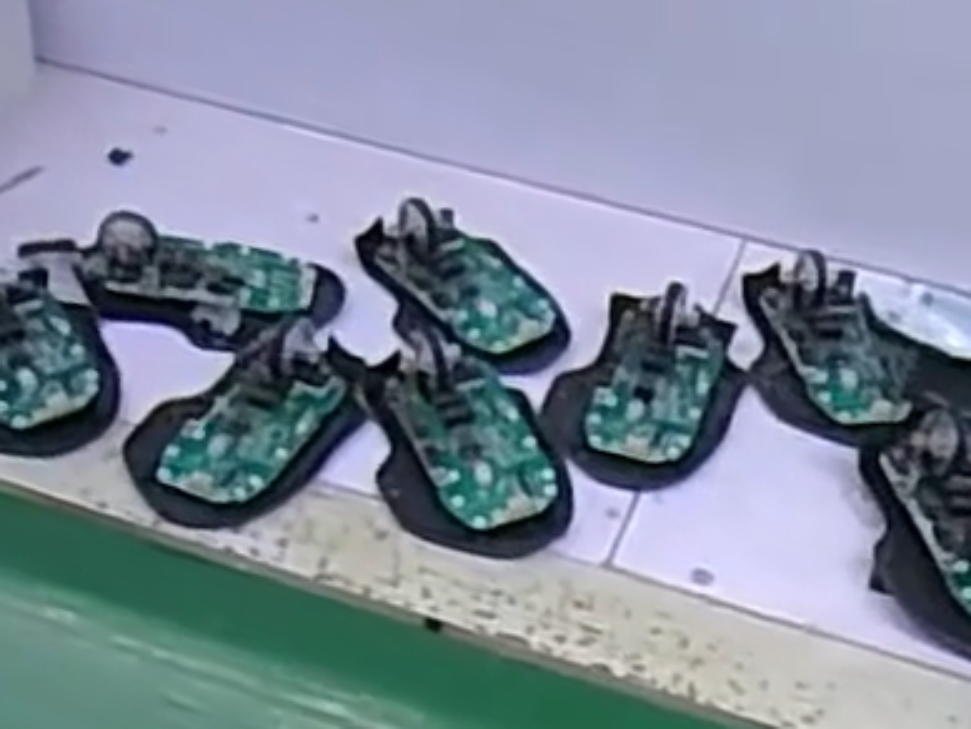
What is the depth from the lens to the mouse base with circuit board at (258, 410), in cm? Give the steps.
Edge pixels: (148, 506), (356, 357)
Actual size parallel to the image plane: about 10.3 cm
Size in pixels = sqrt((356 - 148)^2 + (506 - 357)^2) = 256 px
Focal length: about 1610 px
Depth = focal length * actual size / size in pixels = 1610 * 10.3 / 256 = 64.8 cm
